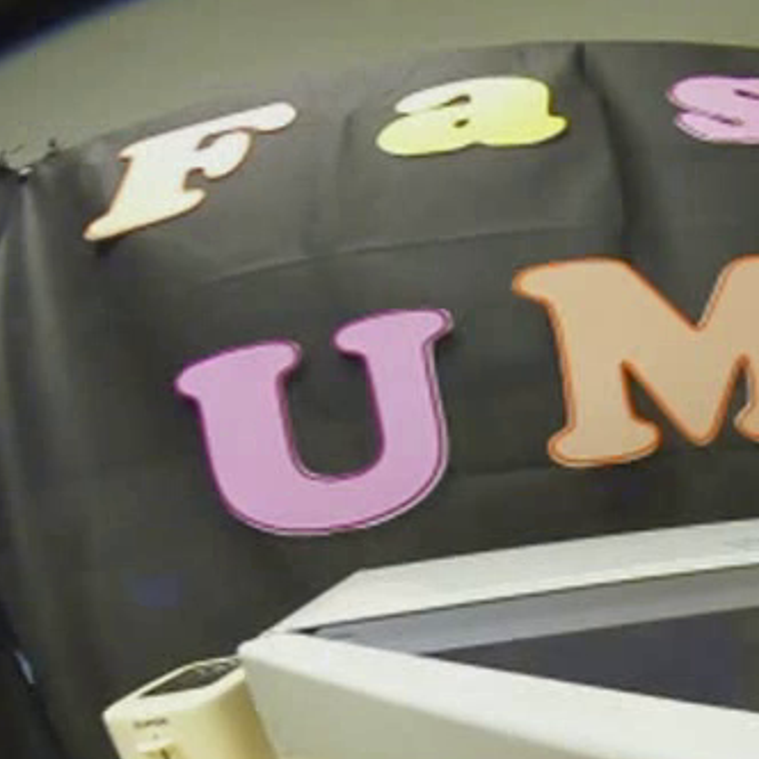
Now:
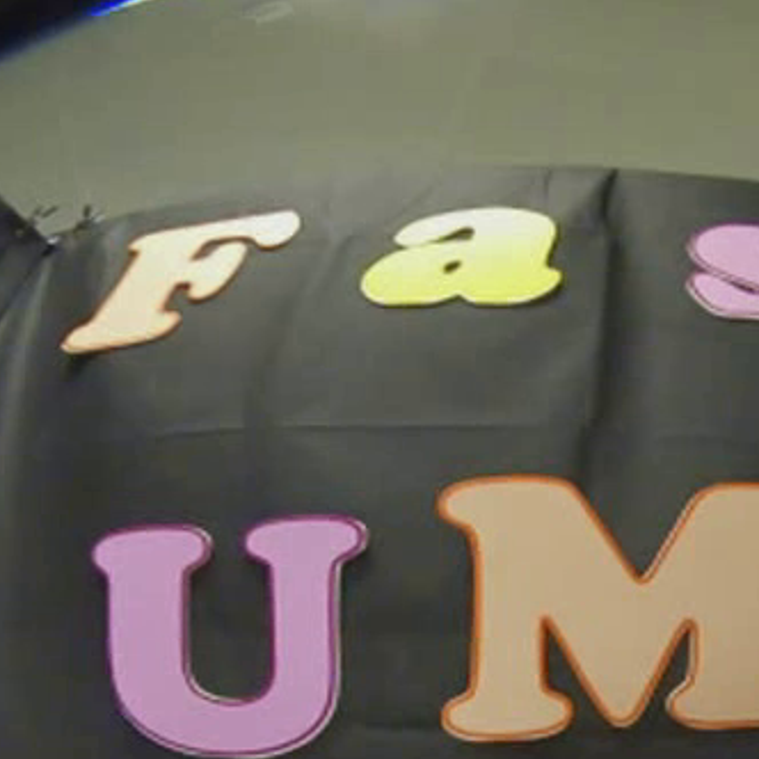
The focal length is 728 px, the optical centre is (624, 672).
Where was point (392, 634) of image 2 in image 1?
[486, 395]
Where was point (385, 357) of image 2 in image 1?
[424, 191]
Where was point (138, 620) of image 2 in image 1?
[236, 428]
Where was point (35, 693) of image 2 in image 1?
[138, 526]
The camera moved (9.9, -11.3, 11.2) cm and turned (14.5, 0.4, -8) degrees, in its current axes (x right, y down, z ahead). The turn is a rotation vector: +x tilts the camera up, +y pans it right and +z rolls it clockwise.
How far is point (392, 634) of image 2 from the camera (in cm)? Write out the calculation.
In image 1: (486, 395)
Lens distortion: too large to triangulate
Depth by eye ≈ 66.4 cm
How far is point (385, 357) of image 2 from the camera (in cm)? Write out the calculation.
In image 1: (424, 191)
Lens distortion: too large to triangulate
Depth by eye ≈ 65.3 cm
